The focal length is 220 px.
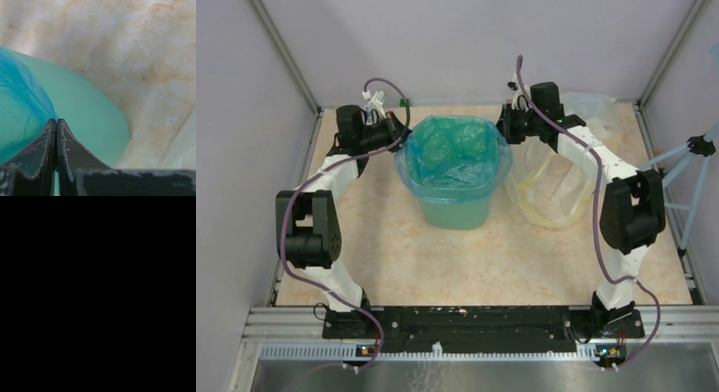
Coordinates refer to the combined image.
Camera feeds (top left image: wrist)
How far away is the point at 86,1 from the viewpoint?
0.366 meters

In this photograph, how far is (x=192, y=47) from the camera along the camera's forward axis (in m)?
0.292

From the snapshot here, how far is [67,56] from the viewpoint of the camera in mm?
379

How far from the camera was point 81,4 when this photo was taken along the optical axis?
0.369m

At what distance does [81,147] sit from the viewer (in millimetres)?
96

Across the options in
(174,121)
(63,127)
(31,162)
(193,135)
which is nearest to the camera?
(31,162)

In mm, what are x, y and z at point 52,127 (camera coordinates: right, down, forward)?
(-26, 16, 124)

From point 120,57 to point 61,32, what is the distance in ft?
0.405

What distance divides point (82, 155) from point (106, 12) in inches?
12.00

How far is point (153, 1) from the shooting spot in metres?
0.316

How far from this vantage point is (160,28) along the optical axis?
0.310 meters

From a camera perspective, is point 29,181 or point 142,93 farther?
point 142,93

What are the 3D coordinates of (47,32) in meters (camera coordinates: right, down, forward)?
(-0.095, -0.122, 0.402)

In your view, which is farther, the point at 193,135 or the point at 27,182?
the point at 193,135

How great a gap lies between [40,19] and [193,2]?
0.850ft

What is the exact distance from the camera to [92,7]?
360 mm

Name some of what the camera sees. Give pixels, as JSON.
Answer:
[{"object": "bin wall", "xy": [86, 112]}]

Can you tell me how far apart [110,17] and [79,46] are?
0.220 ft
